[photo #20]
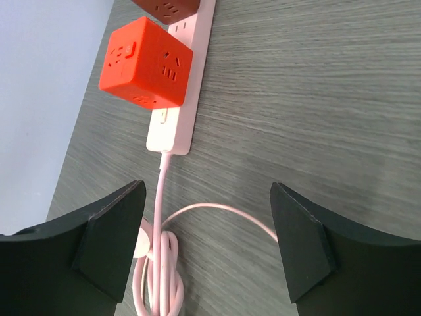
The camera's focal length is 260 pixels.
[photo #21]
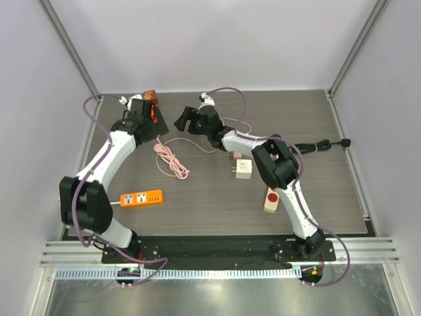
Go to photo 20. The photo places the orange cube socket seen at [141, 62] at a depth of 211 millimetres.
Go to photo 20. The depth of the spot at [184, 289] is 244 millimetres.
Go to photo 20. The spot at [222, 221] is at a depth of 231 millimetres.
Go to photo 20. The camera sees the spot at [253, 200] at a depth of 215 millimetres.
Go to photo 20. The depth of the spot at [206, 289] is 228 millimetres.
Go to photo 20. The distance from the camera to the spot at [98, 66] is 457 millimetres.
